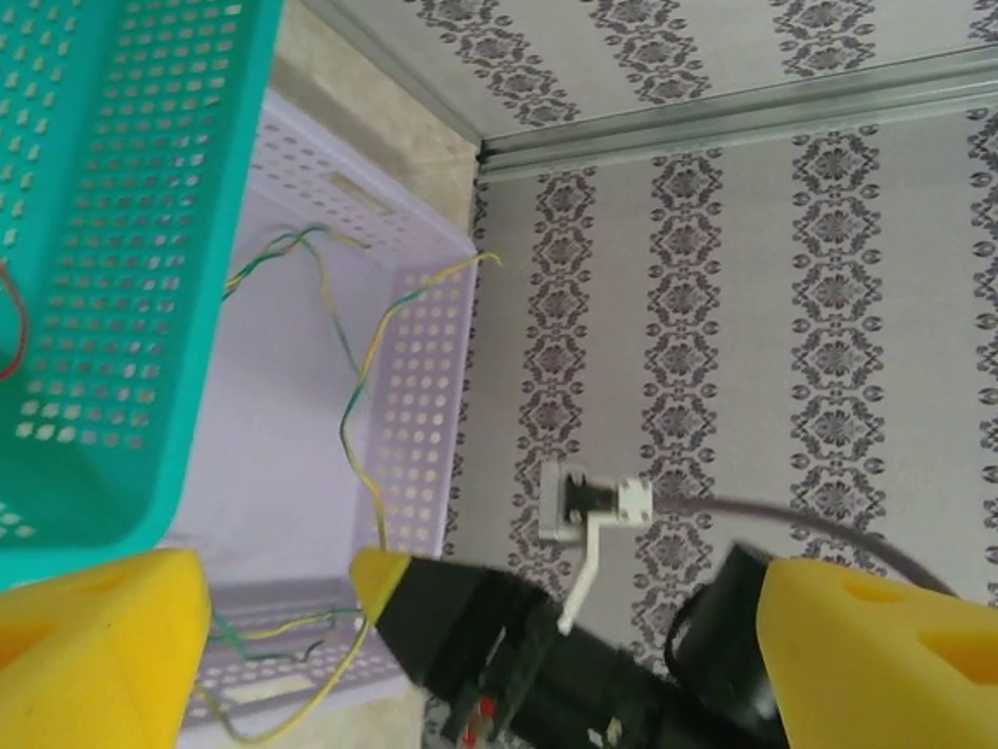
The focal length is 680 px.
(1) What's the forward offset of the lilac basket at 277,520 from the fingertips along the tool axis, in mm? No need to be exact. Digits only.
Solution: 303
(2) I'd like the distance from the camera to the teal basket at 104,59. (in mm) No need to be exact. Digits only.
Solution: 367
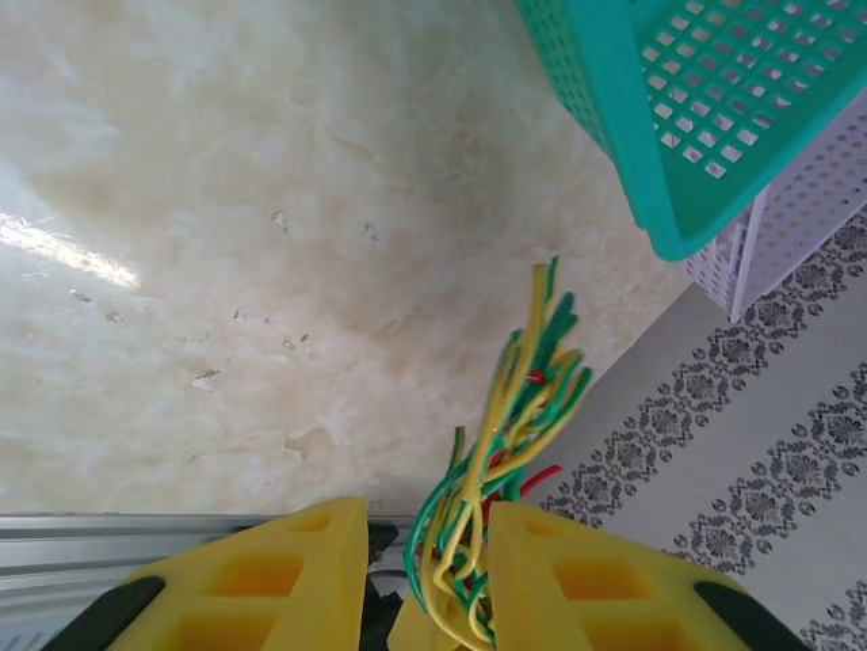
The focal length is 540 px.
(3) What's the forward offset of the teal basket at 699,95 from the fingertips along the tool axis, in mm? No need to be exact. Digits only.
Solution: 226
